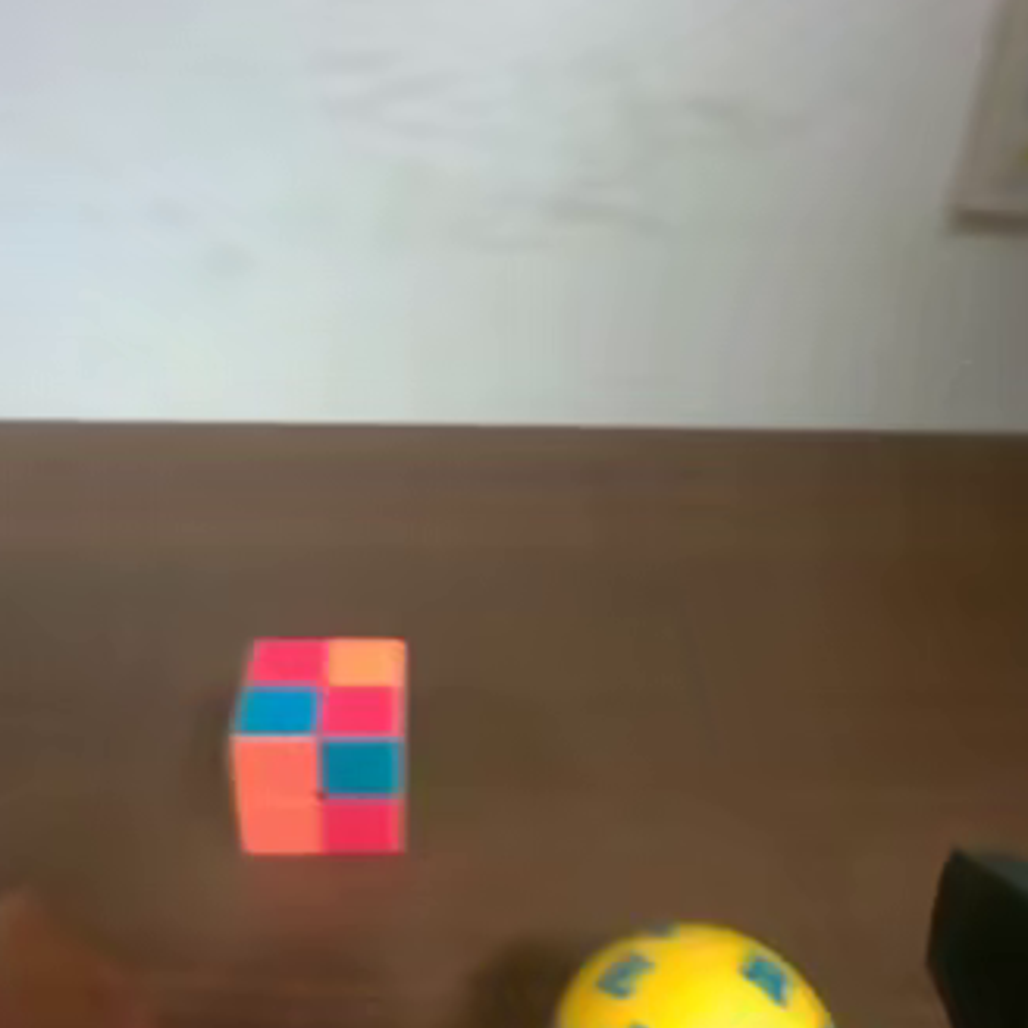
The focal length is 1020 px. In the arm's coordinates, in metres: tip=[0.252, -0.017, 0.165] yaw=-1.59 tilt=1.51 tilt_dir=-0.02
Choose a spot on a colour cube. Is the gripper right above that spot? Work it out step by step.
Colour cube: pixel (314, 747)
Spot straight below the gripper: below the picture
Gap right in the picture: about -0.043 m
Gap up in the picture: about 0.170 m
Picture right, in the arm's axes = (cos(yaw), sin(yaw)) = (cos(-1.59), sin(-1.59)) = (-0.019, -1.000)
Picture up, in the arm's axes = (-sin(yaw), cos(yaw)) = (1.000, -0.019)
Move = gap right * picture right + gap up * picture up = -0.043 * (-0.019, -1.000) + 0.170 * (1.000, -0.019) = (0.171, 0.040) m
Target = tip + move = (0.252, -0.017) + (0.171, 0.040) = (0.423, 0.023) m
Distance to move = sqrt(0.171^2 + 0.040^2) = 0.176 m
Lined up (within 0.02 m)? 0.176 >= 0.02, so no
